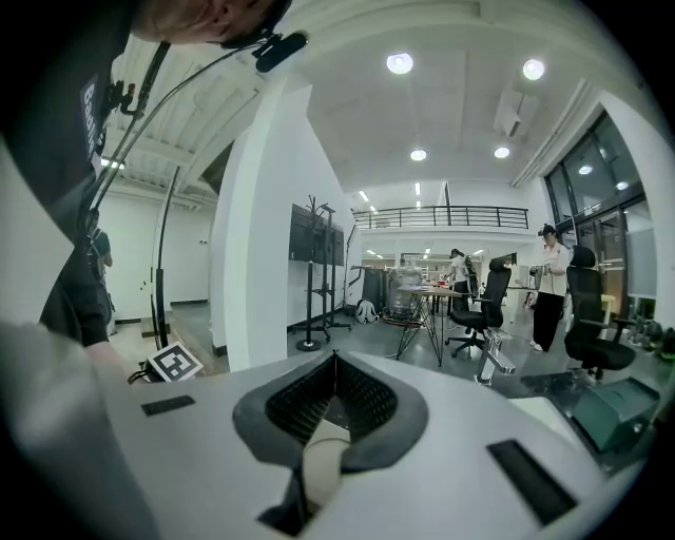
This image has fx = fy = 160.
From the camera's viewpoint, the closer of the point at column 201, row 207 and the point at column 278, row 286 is the point at column 278, row 286.
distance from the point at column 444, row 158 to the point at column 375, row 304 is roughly 20.0 feet
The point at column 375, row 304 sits 10.2 feet from the camera.
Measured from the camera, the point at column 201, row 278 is 10.0 feet away.
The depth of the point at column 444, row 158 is 15.1 feet.
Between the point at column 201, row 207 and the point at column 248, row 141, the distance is 11.6 feet.
